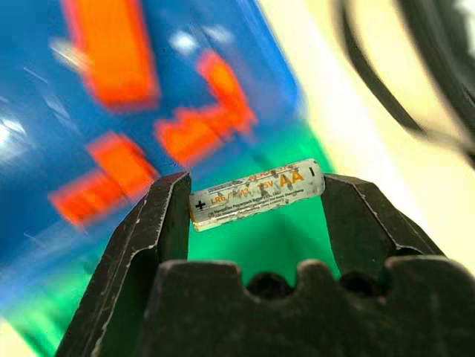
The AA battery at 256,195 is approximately 1.3 centimetres in width.
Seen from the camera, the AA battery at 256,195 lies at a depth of 9.8 centimetres.
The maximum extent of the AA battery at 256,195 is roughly 4.7 centimetres.
